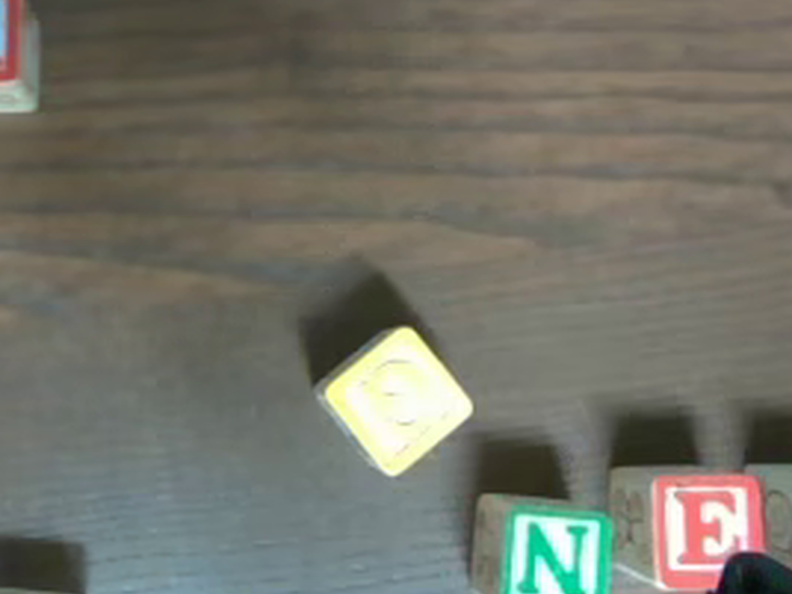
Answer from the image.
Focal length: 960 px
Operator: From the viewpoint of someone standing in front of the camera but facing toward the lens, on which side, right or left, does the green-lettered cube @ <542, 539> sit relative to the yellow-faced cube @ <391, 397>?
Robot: Left
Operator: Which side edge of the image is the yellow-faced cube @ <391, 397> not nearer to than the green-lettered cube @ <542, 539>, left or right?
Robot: Right
